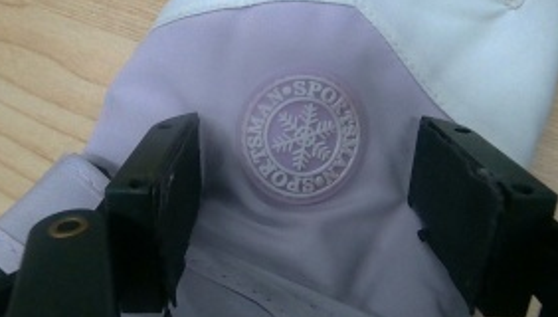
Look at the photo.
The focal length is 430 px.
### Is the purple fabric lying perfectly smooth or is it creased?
Creased

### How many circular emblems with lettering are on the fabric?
One

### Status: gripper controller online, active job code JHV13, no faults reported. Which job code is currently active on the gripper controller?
The active job code is JHV13.

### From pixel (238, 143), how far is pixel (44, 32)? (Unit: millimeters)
about 99 millimetres

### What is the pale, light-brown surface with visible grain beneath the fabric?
It is a wooden surface.

